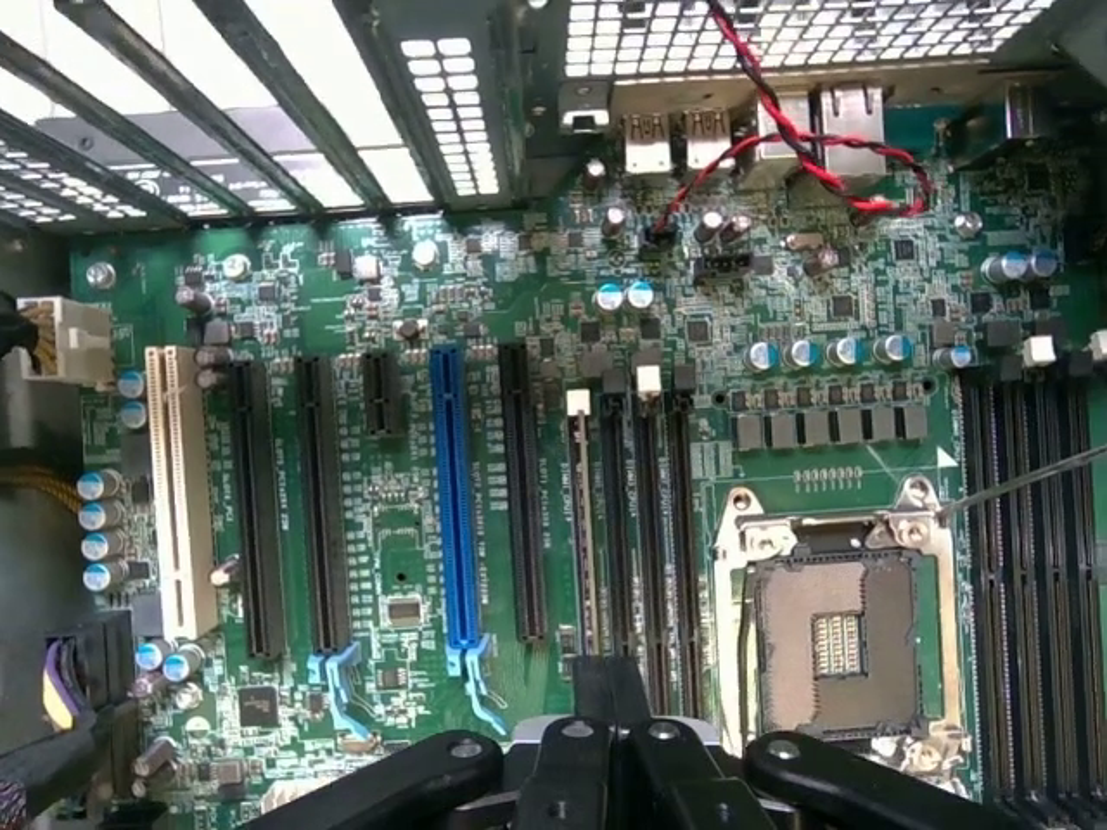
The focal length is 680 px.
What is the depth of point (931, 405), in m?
0.214
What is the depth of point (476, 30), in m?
0.114
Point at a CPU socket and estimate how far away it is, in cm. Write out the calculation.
Position in the image: (839, 630)
Edges: (715, 621), (956, 607)
Size in pixels = √((956 - 715)² + (621 - 607)²) = 241 px
Actual size ≈ 7.8 cm
Depth = focal length × actual size / size in pixels = 680 × 7.8 / 241 = 22.0 cm
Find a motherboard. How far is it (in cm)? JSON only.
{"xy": [398, 571], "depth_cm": 21.2}
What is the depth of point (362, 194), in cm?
19.3
